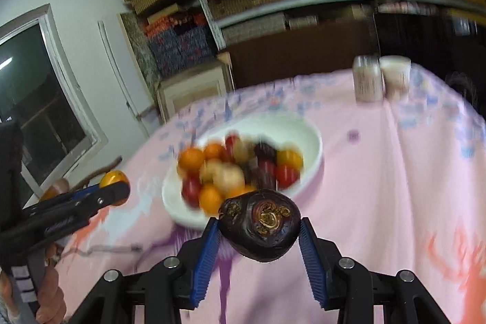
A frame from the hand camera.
To centre the paper cup, which direction would be counterproductive to pan, right or left? Left
Of the dark purple fruit at x=259, y=223 and the paper cup, how many sit further right in the photo than the paper cup: one or none? None
If you slide a sheet of paper down over the printed photo from its top edge, which of the dark purple fruit at x=259, y=223 or the paper cup gets hidden first? The paper cup
With two side-by-side cameras at this spot, which would have the smaller pixel offset between views: the dark purple fruit at x=259, y=223 or the paper cup? The paper cup
